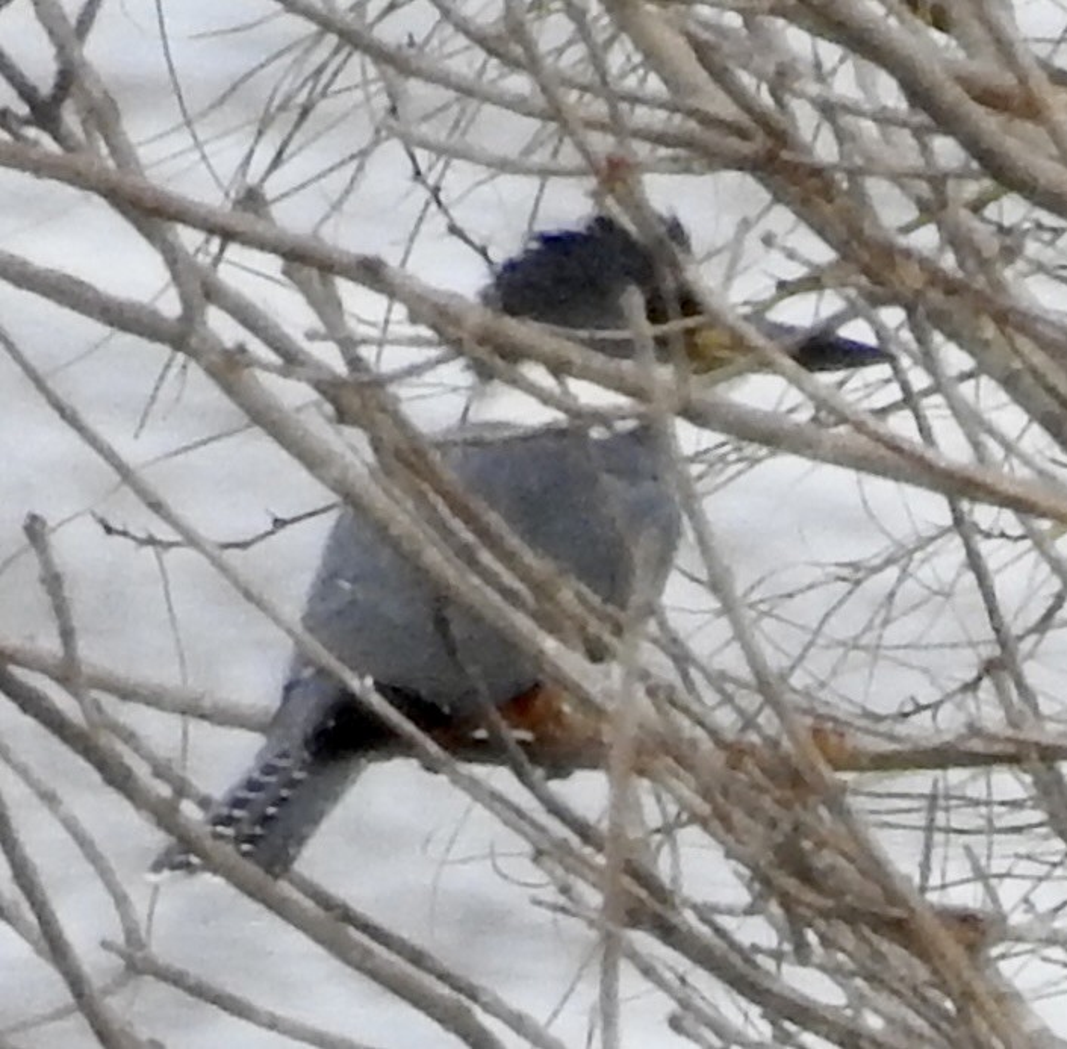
Measured in 3D, the distance from the bird at (533, 500) to the spot at pixel (385, 589) is 67 mm.
Of the spot at pixel (385, 589) and the spot at pixel (763, 796), the one with the larger depth is the spot at pixel (385, 589).
The distance from the camera to the bird is 1222 mm.
